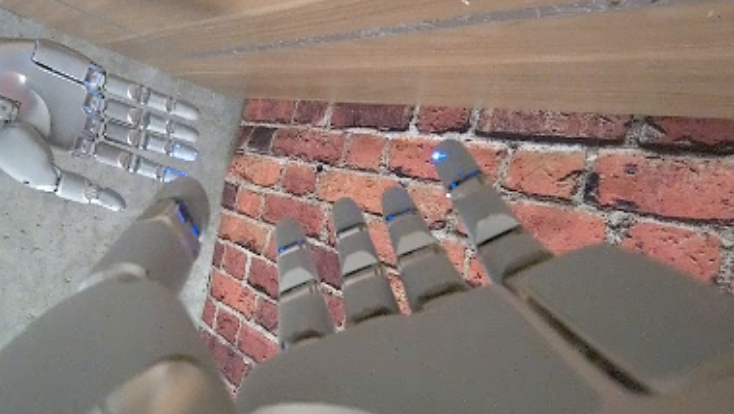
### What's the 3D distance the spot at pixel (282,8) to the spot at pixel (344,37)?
Somewhere around 8.2 cm.

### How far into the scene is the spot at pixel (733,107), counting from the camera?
Depth: 48.0 cm.

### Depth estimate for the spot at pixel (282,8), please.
44.0 cm from the camera.

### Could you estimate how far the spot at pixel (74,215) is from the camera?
81.3 cm from the camera.

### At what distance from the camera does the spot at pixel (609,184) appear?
It's roughly 55.8 cm from the lens.

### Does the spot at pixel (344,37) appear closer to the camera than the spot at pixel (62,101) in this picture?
No

